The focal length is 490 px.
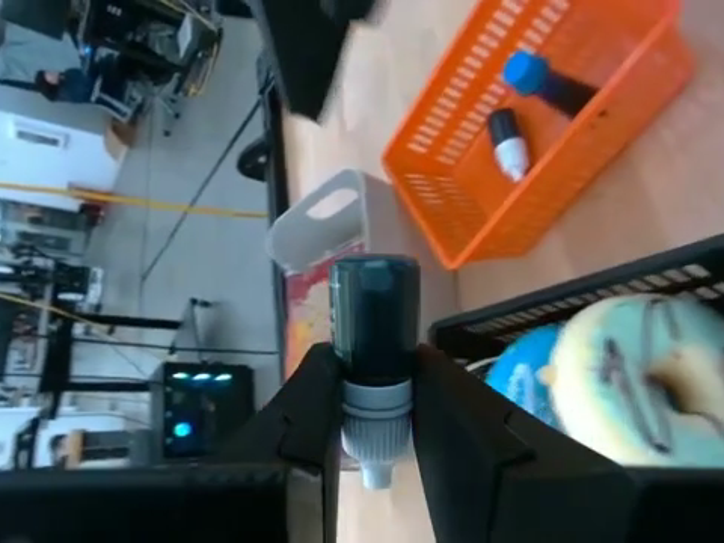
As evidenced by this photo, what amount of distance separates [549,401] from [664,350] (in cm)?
4.7

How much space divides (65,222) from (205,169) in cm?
249.0

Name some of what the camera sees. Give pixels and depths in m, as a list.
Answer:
- cream doughnut (640, 383): 0.184 m
- small bottle (376, 323): 0.098 m

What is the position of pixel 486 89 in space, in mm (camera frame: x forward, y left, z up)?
(317, -78, 116)

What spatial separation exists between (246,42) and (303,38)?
3587 mm

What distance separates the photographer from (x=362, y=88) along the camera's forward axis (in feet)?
1.569

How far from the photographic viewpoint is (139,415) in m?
2.710

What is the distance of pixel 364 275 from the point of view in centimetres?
9.8

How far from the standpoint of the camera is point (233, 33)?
3617mm

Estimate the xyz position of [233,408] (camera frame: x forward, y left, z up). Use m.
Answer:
(2.412, 0.652, -0.688)

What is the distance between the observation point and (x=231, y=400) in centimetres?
243.2

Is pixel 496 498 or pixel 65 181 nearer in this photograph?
pixel 496 498

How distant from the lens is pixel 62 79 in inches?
162.44

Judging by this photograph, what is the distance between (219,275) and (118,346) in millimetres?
936

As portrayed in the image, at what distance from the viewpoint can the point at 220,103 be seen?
11.956 ft

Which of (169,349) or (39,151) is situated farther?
(39,151)

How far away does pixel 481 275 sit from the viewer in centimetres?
32.7

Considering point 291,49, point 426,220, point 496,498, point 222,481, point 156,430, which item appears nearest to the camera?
point 222,481
